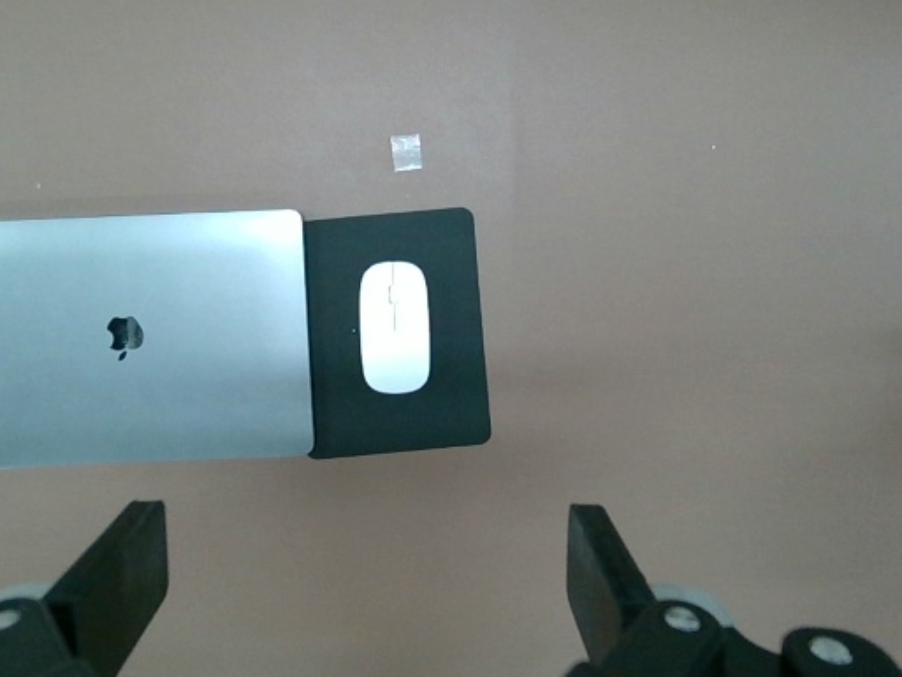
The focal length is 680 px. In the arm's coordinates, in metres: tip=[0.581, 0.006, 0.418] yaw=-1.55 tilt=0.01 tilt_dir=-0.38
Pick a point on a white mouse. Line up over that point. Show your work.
White mouse: at (392, 289)
Spot straight below the gripper: (398, 298)
Offset right in the image ≈ -0.004 m
Offset up in the image ≈ 0.008 m
Image right, in the arm's axes = (cos(yaw), sin(yaw)) = (cos(-1.55), sin(-1.55)) = (0.021, -1.000)
Image up, in the arm's axes = (-sin(yaw), cos(yaw)) = (1.000, 0.021)
Move = offset right × image right + offset up × image up = -0.004 × (0.021, -1.000) + 0.008 × (1.000, 0.021) = (0.008, 0.004) m
Goal = tip + move = (0.581, 0.006) + (0.008, 0.004) = (0.589, 0.010) m
Distance to move = √(0.008² + 0.004²) = 0.009 m
Already lined up (within 0.02 m)? 0.009 < 0.02, so yes
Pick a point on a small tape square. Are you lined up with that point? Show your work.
Small tape square: at (403, 145)
Spot straight below the gripper: (398, 298)
Offset right in the image ≈ 0.008 m
Offset up in the image ≈ 0.131 m
Image right, in the arm's axes = (cos(yaw), sin(yaw)) = (cos(-1.55), sin(-1.55)) = (0.021, -1.000)
Image up, in the arm's axes = (-sin(yaw), cos(yaw)) = (1.000, 0.021)
Move = offset right × image right + offset up × image up = 0.008 × (0.021, -1.000) + 0.131 × (1.000, 0.021) = (0.131, -0.005) m
Goal = tip + move = (0.581, 0.006) + (0.131, -0.005) = (0.712, 0.001) m
Distance to move = √(0.131² + (-0.005)²) = 0.131 m
Lined up (within 0.02 m)? 0.131 ≥ 0.02, so no
